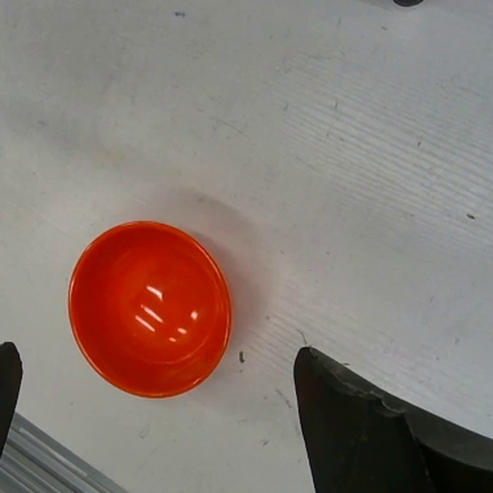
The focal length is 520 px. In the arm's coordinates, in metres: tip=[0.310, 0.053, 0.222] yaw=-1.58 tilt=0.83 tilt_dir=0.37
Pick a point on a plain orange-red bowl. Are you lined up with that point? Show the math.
Plain orange-red bowl: pixel (149, 297)
Going straight down, the gripper lands at: (288, 288)
Gap right in the picture: about -0.088 m
Gap up in the picture: about -0.007 m
Picture right, in the arm's axes = (cos(yaw), sin(yaw)) = (cos(-1.58), sin(-1.58)) = (-0.009, -1.000)
Picture up, in the arm's axes = (-sin(yaw), cos(yaw)) = (1.000, -0.009)
Move = gap right * picture right + gap up * picture up = -0.088 * (-0.009, -1.000) + (-0.007) * (1.000, -0.009) = (-0.006, 0.088) m
Target = tip + move = (0.310, 0.053) + (-0.006, 0.088) = (0.304, 0.141) m
Length of the move = sqrt((-0.006)^2 + 0.088^2) = 0.088 m
Lined up (within 0.02 m)? 0.088 >= 0.02, so no
